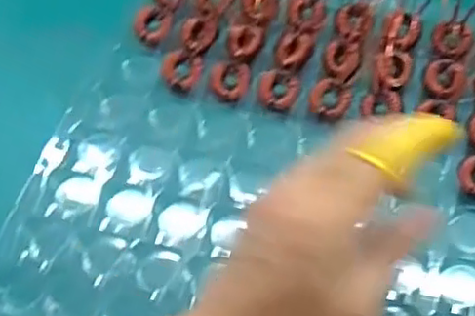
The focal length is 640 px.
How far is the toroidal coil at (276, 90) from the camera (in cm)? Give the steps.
Edges: (278, 69), (278, 112)
Physical span ~ 2.8 cm
Span in pixels = 112 - 69 = 43 px
Depth = focal length * physical span / span in pixels = 640 * 2.8 / 43 = 41.7 cm
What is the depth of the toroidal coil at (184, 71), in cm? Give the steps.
Edges: (181, 48), (181, 93)
Physical span ~ 3.0 cm
Span in pixels = 93 - 48 = 45 px
Depth = focal length * physical span / span in pixels = 640 * 3.0 / 45 = 42.7 cm
